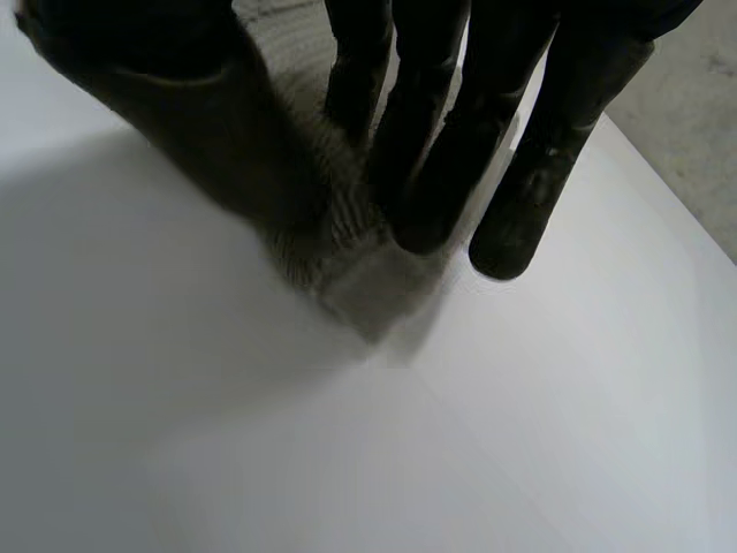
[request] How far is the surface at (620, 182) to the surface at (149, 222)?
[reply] It's about 44.5 cm.
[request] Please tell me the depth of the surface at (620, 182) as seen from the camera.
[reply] It's about 45.5 cm away.
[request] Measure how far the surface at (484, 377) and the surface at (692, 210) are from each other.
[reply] I'd say 47.2 cm.
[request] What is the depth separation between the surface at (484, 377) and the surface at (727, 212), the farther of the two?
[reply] It's 28.7 cm farther away.
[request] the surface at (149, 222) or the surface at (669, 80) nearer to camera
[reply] The surface at (149, 222) is closer.
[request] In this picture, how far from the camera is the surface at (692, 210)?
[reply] The surface at (692, 210) sits about 54.9 cm away.
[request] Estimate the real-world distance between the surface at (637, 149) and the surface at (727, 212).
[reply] My estimate is 12.6 cm.
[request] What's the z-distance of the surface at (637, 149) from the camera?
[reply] 55.0 cm.
